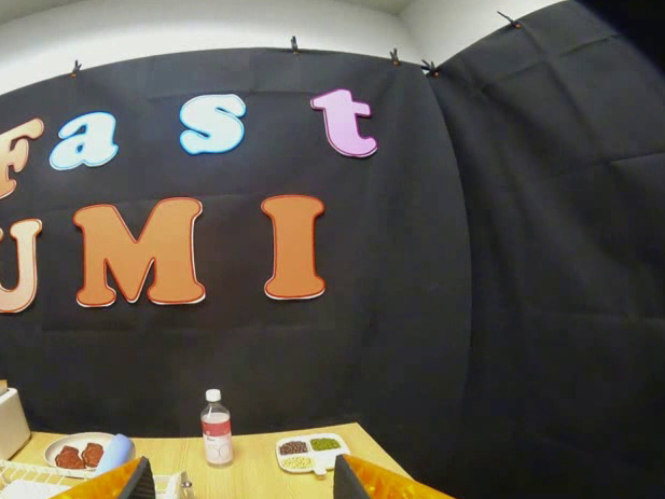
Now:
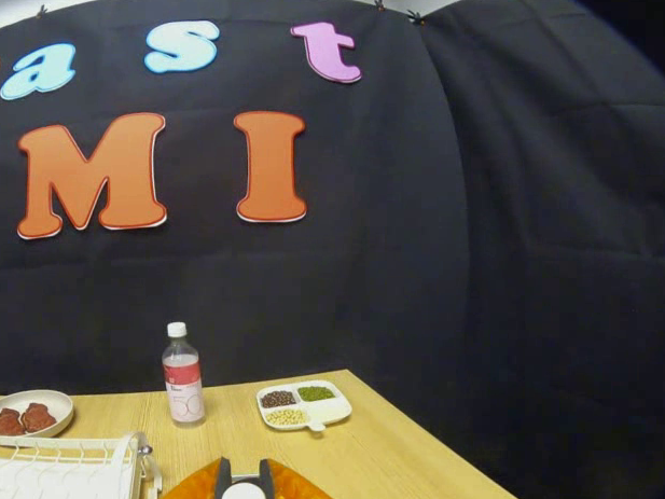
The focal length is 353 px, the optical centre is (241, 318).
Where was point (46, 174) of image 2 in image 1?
[100, 250]
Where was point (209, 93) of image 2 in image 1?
[239, 176]
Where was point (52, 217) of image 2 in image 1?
[107, 289]
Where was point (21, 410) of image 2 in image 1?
[80, 448]
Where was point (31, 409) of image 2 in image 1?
[89, 447]
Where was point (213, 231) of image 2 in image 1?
[244, 306]
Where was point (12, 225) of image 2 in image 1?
[71, 293]
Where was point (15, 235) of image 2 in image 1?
[74, 302]
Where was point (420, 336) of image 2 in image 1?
[425, 392]
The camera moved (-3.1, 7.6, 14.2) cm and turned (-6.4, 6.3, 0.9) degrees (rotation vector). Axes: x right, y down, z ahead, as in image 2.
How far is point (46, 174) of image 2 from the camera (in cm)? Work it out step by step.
In image 1: (100, 250)
Lens distortion: too large to triangulate
Depth ≈ 62.8 cm
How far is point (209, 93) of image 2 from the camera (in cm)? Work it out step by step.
In image 1: (239, 176)
Lens distortion: too large to triangulate
Depth ≈ 63.5 cm
